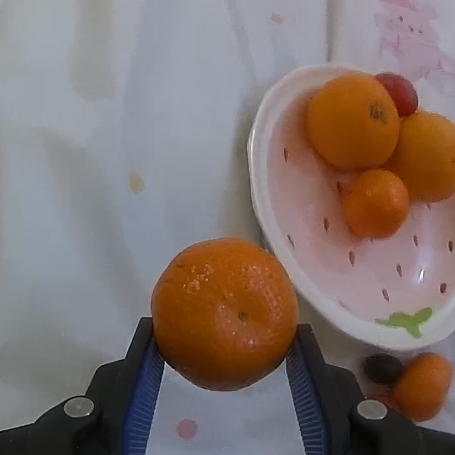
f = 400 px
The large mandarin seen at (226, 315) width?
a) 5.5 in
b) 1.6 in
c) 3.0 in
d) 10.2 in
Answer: b
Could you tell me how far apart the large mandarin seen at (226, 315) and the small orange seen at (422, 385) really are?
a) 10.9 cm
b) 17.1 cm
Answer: b
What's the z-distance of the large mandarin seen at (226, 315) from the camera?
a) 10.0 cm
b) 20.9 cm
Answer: a
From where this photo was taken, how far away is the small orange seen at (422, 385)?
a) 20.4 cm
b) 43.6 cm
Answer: a
